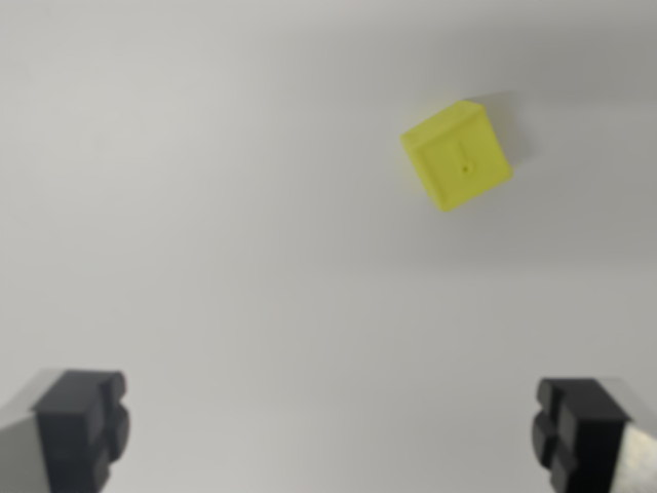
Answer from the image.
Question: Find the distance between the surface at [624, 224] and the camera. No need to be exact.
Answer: 421 mm

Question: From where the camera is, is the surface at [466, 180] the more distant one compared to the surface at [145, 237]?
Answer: no

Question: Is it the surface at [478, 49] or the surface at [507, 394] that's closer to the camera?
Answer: the surface at [478, 49]

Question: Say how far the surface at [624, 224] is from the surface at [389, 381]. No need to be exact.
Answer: 235 mm

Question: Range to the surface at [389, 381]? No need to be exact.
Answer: 466 mm

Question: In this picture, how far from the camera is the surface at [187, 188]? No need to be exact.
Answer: 410 mm

